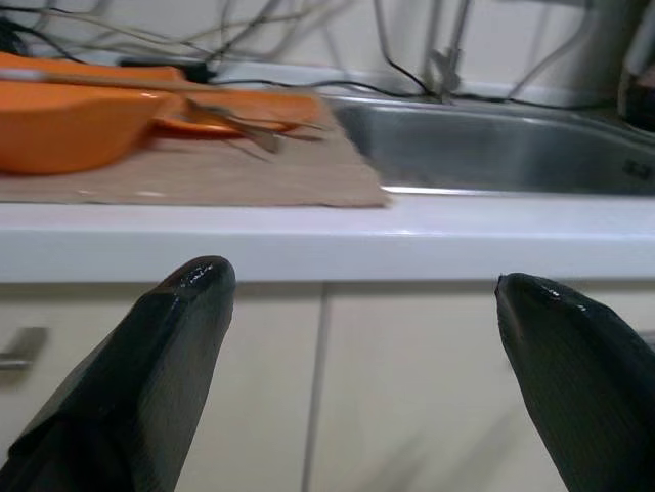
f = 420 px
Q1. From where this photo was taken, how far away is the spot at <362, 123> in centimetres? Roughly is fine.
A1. 67 cm

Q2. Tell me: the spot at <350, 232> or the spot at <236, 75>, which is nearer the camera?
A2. the spot at <350, 232>

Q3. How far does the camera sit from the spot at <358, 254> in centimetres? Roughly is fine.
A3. 25 cm

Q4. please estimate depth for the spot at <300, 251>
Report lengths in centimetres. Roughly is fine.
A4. 25 cm

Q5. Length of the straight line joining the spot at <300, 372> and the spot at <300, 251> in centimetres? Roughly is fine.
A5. 12 cm

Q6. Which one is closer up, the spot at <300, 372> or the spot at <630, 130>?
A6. the spot at <300, 372>

